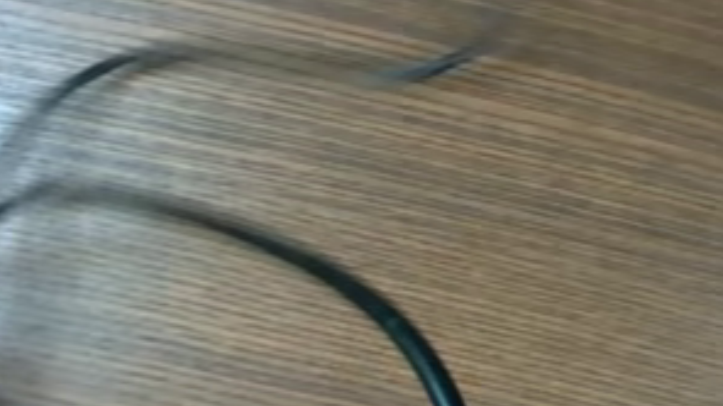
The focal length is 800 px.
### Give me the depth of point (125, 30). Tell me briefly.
230 mm from the camera.

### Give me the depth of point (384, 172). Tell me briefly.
219 mm from the camera.

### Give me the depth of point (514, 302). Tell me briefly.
211 mm from the camera.

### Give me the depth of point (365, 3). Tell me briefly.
225 mm from the camera.

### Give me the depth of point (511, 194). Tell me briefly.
214 mm from the camera.

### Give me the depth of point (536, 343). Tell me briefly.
209 mm from the camera.

